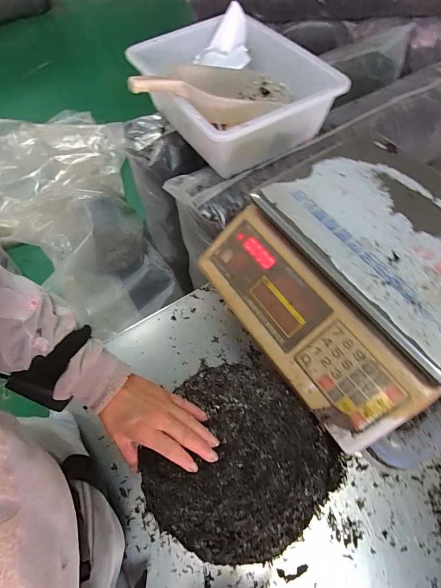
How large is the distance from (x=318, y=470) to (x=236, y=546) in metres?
0.12

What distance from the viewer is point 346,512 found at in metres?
0.48

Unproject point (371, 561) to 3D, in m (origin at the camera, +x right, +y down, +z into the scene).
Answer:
(0.216, 0.381, 0.451)

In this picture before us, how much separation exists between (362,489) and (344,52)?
1.01m

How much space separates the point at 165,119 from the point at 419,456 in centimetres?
75.0

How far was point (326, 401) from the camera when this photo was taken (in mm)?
374

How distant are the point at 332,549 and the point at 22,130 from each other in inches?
89.34

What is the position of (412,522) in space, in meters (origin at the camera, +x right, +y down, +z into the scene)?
(0.288, 0.342, 0.474)

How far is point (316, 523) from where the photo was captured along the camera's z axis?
1.569 ft

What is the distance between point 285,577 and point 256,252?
45.7 cm

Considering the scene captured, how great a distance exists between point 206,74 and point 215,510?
0.72m

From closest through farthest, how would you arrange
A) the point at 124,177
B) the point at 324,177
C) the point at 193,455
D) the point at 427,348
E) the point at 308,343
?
the point at 427,348
the point at 193,455
the point at 308,343
the point at 324,177
the point at 124,177

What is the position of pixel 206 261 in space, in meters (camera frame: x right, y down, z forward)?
(-0.020, -0.049, 0.479)

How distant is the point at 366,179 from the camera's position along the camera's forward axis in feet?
1.42

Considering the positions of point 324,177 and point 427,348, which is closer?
point 427,348

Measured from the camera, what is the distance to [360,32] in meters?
1.01

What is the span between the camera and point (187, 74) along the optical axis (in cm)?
60.5

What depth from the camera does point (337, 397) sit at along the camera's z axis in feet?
1.21

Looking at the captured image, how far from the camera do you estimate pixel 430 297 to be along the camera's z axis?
347 mm

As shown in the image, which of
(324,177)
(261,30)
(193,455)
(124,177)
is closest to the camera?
(193,455)

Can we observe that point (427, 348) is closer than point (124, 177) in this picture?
Yes

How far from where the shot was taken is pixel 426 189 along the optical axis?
0.42 meters

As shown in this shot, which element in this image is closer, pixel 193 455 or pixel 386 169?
pixel 193 455
